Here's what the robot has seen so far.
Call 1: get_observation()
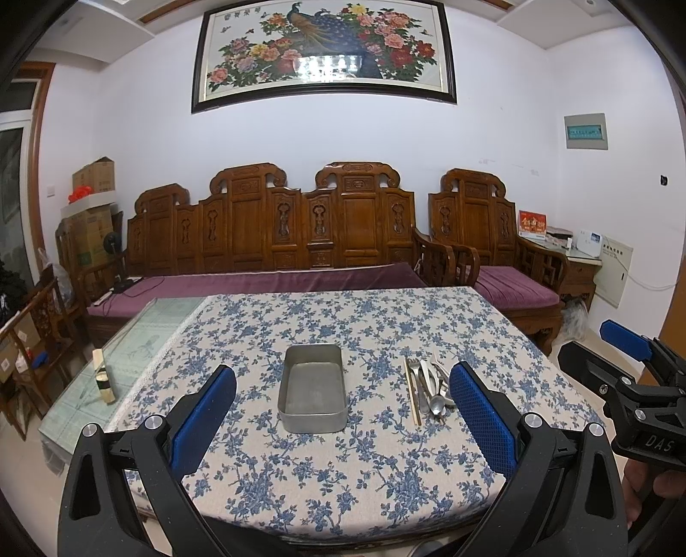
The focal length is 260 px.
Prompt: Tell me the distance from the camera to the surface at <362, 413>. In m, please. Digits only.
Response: 0.47

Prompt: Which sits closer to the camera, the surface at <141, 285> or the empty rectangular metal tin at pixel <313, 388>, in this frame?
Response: empty rectangular metal tin at pixel <313, 388>

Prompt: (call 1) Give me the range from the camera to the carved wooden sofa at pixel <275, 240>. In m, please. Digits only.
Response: 1.58

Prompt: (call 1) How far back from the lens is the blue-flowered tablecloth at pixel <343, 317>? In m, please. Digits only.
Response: 0.81

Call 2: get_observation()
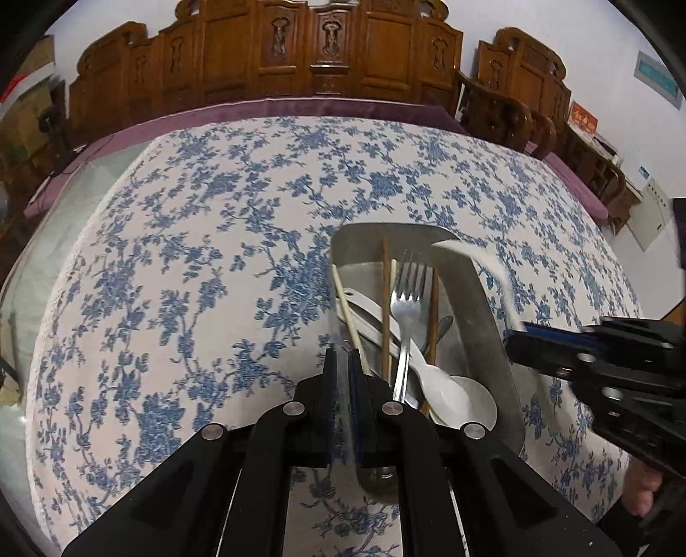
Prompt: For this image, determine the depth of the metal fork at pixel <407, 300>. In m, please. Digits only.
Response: 0.21

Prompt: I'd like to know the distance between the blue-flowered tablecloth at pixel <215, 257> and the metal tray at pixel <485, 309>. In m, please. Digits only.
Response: 0.26

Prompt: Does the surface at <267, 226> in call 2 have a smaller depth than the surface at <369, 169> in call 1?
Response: yes

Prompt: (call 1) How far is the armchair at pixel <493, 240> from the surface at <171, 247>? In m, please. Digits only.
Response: 2.25

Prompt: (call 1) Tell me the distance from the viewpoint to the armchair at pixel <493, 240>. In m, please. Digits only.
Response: 1.60

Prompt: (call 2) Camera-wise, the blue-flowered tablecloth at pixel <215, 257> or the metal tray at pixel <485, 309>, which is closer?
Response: metal tray

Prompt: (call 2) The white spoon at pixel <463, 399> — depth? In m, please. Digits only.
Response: 0.17

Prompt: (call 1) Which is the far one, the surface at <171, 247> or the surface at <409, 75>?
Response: surface at <171, 247>

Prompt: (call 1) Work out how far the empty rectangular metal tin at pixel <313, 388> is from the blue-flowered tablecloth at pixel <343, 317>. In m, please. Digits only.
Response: 0.31

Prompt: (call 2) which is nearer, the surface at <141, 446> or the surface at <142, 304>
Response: surface at <141, 446>

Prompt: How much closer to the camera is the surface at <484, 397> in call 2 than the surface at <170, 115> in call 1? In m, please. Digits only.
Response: 1.11

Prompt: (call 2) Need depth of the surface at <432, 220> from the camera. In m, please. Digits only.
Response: 0.31

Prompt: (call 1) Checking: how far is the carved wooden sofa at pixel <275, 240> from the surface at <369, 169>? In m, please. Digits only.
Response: 0.74

